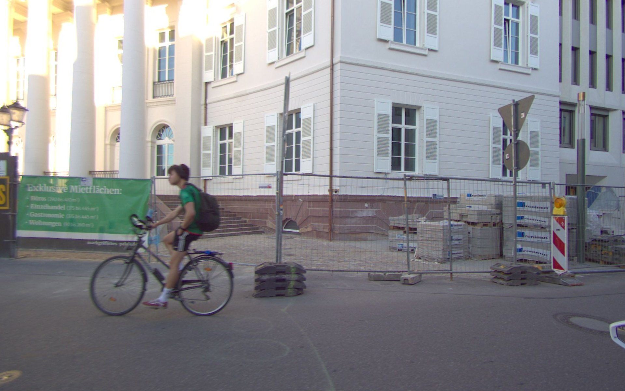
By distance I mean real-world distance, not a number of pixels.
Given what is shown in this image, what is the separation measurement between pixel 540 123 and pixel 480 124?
141 inches

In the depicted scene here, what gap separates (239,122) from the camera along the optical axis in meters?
15.9

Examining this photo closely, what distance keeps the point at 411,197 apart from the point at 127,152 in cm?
1189

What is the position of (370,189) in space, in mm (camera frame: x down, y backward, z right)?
(-309, -12428, 2173)

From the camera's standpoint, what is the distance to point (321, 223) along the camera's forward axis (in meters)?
12.6

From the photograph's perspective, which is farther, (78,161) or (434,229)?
(78,161)

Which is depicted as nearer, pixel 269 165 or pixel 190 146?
pixel 269 165

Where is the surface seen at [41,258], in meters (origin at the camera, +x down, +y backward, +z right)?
(1.40, -7.73, -6.59)

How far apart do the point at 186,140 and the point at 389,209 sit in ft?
36.0

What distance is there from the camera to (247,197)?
1570cm

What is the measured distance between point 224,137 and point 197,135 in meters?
1.74

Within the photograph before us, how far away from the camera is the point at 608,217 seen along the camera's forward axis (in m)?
11.9

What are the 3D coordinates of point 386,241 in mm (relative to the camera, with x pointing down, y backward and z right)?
(1349, -10214, 2288)

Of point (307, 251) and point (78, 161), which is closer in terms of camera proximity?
point (307, 251)

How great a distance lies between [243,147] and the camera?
51.8ft

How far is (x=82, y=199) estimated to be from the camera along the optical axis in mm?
7856

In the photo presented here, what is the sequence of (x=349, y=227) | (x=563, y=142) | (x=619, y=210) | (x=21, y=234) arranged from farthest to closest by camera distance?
(x=563, y=142)
(x=619, y=210)
(x=349, y=227)
(x=21, y=234)

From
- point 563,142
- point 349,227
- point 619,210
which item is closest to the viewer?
point 349,227

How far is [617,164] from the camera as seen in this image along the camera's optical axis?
17636mm

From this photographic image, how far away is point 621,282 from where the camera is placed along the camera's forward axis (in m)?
6.04

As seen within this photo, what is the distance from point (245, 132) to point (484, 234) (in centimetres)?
1128

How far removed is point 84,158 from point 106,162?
14.6 feet

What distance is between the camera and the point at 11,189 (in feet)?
25.9
